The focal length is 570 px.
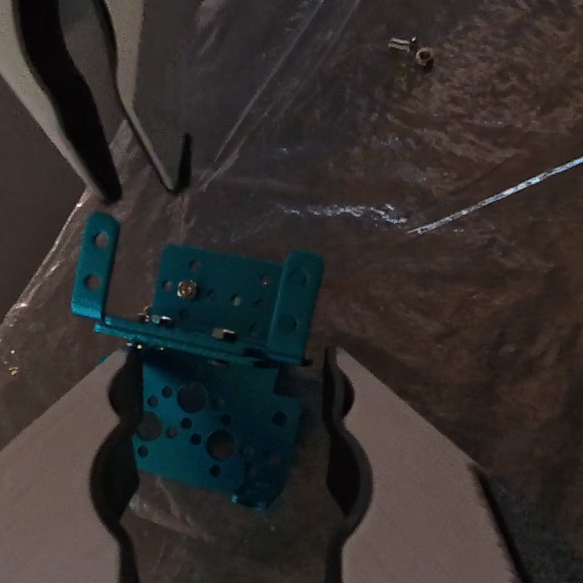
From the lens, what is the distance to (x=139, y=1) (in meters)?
0.134

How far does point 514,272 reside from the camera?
0.161 m

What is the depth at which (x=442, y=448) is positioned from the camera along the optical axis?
98mm

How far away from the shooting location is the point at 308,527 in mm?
138

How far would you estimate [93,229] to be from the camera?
5.41 inches

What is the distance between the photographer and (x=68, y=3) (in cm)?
17.1

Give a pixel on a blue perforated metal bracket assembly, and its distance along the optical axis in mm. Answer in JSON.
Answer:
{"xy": [209, 419], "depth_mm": 138}

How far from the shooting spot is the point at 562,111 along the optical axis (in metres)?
0.180

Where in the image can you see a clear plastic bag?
(519, 241)

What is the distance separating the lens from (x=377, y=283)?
0.543ft
